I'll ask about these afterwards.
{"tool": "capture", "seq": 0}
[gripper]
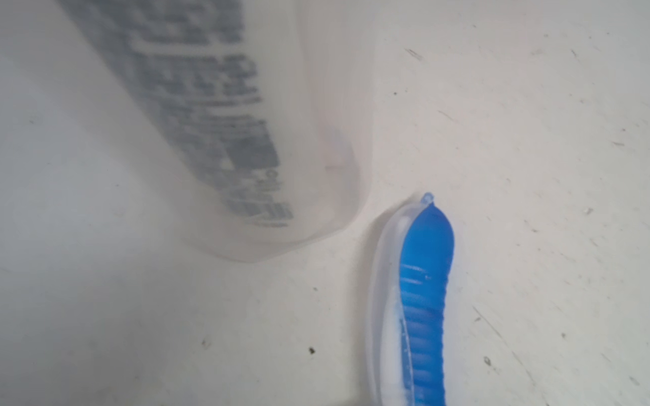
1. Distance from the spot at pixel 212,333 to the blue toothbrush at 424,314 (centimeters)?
They're about 6.7 centimeters apart.
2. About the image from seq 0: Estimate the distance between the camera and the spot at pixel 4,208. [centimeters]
I'd estimate 14.7 centimeters.
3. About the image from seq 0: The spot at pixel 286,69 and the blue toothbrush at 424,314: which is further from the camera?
The blue toothbrush at 424,314 is further away.
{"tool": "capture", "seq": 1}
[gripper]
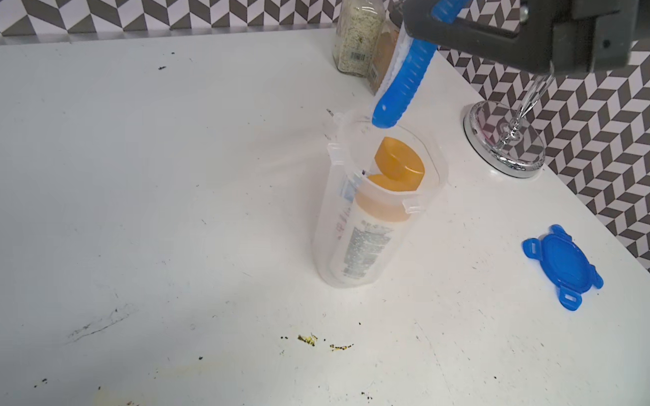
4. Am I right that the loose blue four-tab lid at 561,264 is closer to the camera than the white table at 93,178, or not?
Nope
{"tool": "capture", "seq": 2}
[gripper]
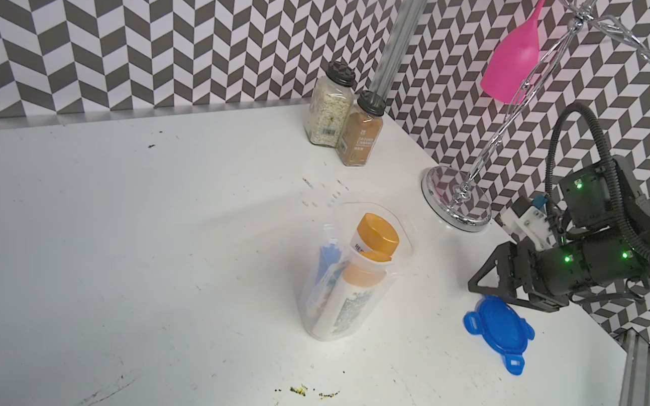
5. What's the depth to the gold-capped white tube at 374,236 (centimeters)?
About 29.7 centimeters from the camera.
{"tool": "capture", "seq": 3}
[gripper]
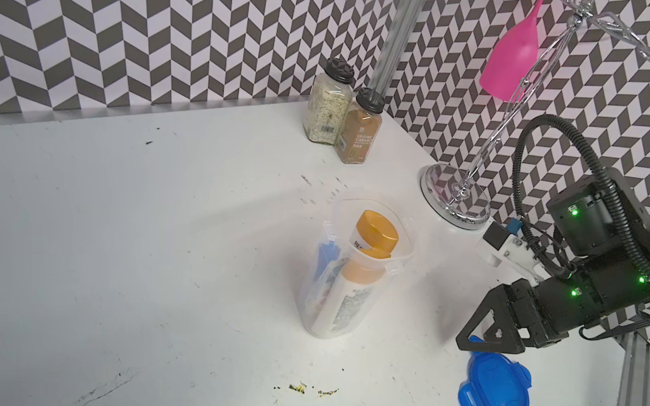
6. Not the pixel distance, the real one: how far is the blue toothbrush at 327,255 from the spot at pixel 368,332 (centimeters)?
It's about 12.9 centimeters.
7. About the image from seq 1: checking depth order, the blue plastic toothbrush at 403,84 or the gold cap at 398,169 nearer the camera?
Going with the blue plastic toothbrush.
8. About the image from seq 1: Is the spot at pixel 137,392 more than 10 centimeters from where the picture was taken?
Yep
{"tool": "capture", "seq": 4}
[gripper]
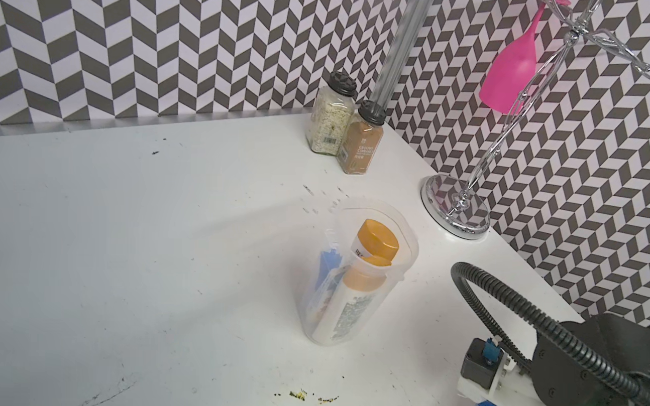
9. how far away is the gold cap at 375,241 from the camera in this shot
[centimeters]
About 30.2 centimeters from the camera.
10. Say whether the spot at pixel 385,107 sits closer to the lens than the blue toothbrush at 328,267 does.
Nope
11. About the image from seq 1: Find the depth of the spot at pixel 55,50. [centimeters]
I'd estimate 40.8 centimeters.
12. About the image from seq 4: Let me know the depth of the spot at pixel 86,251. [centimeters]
Roughly 36.0 centimeters.
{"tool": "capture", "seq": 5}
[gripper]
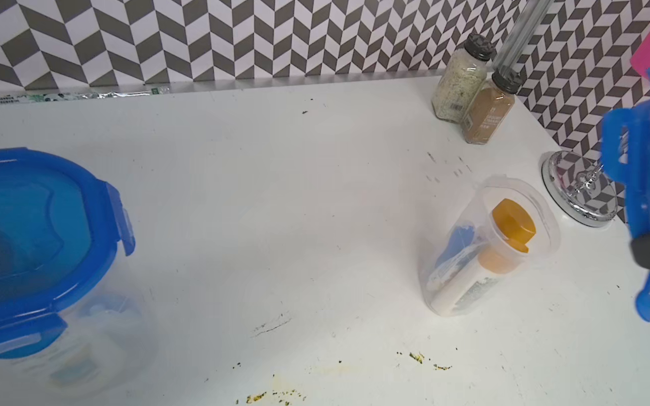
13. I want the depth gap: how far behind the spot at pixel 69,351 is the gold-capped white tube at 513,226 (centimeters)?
That's about 5.9 centimeters.
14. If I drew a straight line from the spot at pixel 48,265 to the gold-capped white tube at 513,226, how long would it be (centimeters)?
~29.3 centimeters
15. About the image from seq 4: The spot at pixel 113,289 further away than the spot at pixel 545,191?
Nope
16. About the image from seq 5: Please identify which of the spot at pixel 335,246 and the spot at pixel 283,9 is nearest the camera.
The spot at pixel 335,246, it seems.
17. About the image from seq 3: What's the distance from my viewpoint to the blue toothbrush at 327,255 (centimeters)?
The depth is 29.8 centimeters.
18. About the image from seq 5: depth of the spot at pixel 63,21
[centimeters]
I'd estimate 39.5 centimeters.
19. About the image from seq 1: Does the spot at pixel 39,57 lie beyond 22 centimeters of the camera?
Yep
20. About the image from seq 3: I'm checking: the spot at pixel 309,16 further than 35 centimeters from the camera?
Yep
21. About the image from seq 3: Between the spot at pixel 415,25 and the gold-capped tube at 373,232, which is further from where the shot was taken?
The spot at pixel 415,25 is farther.
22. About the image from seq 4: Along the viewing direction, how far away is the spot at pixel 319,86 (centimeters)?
It's 70.6 centimeters away.
